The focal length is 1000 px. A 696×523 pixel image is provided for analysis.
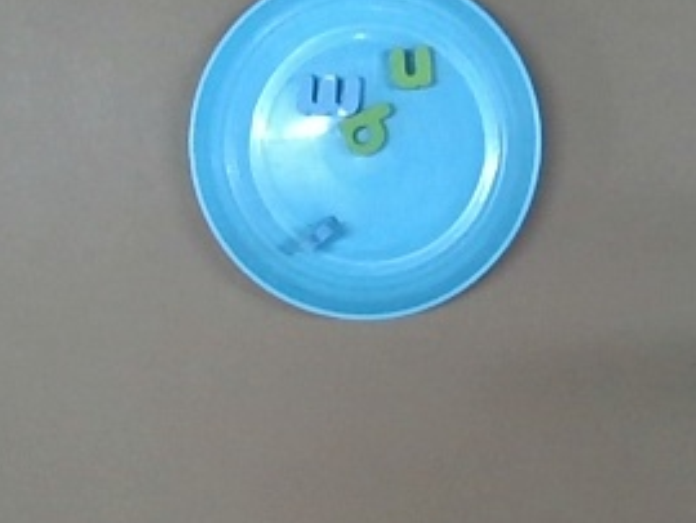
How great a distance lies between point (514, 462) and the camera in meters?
0.603

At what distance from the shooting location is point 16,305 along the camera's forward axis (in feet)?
2.022

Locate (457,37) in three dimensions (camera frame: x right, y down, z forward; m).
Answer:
(0.062, -0.126, 0.565)

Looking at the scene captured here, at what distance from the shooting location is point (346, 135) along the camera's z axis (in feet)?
1.901

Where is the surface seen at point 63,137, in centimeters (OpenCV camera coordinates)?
(-17.1, -7.4, 60.3)

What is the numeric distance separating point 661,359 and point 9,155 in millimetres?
410

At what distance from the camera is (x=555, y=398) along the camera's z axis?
1.958 feet

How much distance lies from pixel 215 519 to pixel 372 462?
105 millimetres

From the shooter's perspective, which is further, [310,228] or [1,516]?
[1,516]

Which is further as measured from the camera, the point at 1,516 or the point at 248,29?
the point at 1,516

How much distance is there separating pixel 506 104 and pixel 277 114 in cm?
13.2

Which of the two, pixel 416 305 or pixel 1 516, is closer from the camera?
pixel 416 305

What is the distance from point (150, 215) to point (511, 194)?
21.5cm

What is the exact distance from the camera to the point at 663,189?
57.9 cm

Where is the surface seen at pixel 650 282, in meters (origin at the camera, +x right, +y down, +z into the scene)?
(0.178, 0.012, 0.585)

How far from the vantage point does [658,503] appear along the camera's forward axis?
599 millimetres

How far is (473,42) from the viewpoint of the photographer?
56.2 cm

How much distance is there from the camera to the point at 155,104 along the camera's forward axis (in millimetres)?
596

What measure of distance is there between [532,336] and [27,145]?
0.325m

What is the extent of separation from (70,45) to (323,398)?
10.23 inches

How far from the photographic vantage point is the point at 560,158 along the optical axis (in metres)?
0.581
